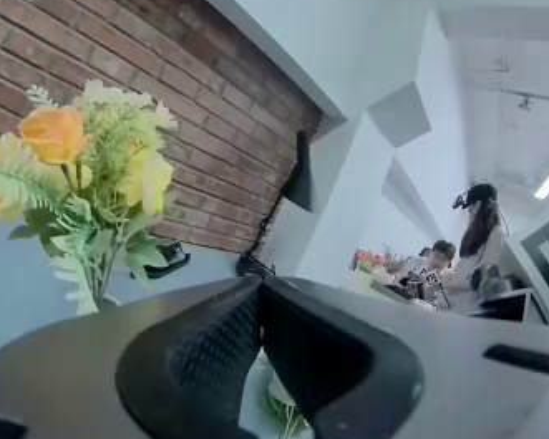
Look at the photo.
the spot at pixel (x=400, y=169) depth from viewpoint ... 146.8 centimeters.
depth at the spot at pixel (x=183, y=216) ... 75.7 centimeters.
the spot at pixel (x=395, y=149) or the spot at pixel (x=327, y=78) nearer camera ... The spot at pixel (x=327, y=78).
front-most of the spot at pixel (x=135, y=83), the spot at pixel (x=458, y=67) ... The spot at pixel (x=135, y=83).
